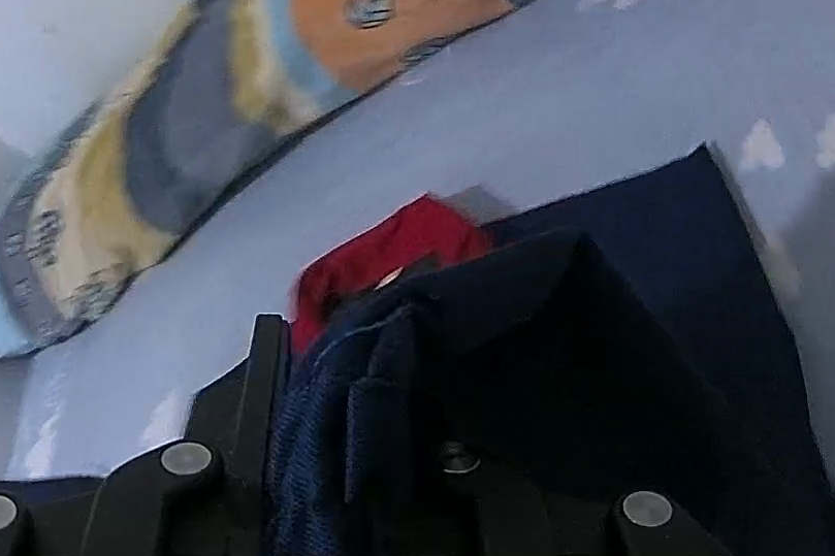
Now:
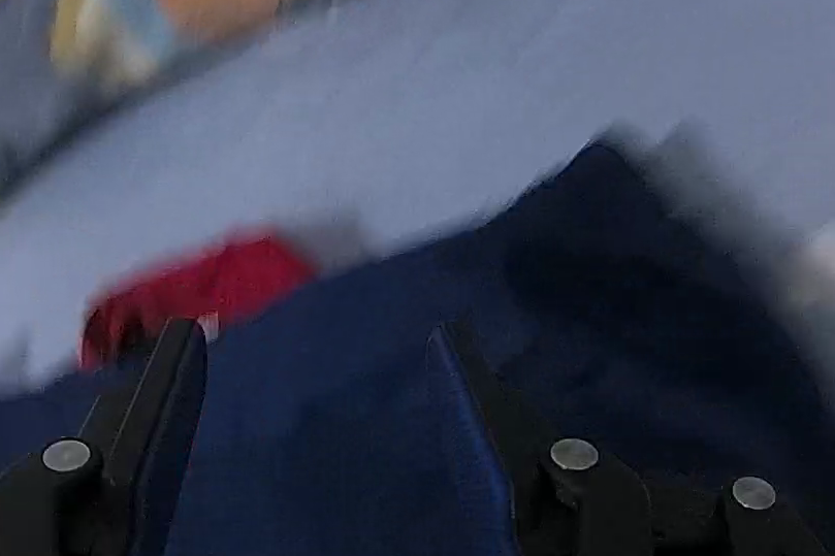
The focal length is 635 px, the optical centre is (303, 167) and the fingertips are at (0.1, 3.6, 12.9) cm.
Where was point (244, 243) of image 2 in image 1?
[412, 213]
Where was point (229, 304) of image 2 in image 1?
[406, 260]
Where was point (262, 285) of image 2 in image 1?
[430, 240]
